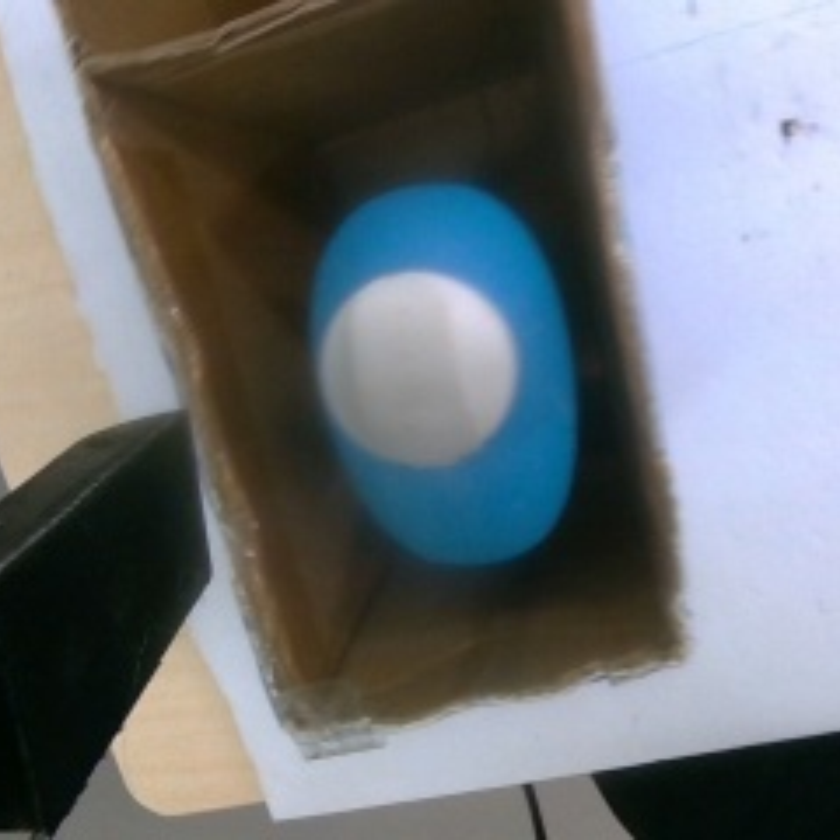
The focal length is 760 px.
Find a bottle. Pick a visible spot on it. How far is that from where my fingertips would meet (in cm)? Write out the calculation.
Where the fingertips would meet: at (538, 463), depth ≈ 11.2 cm
Bottle: at (498, 509), depth ≈ 15.3 cm
Forward = object depth − fingertip depth = 15.3 − 11.2 = 4.1 cm
Right of the fingertips ≈ -0.4 cm
Down from the fingertips ≈ 1.2 cm
Straight-line distance = √(forward² + right² + down²) = √(4.1² + (-0.4)² + 1.2²) = 4.3 cm
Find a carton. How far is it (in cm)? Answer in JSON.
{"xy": [253, 474], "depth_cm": 17.7}
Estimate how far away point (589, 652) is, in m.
0.17
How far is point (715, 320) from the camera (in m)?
0.30
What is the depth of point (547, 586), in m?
0.21
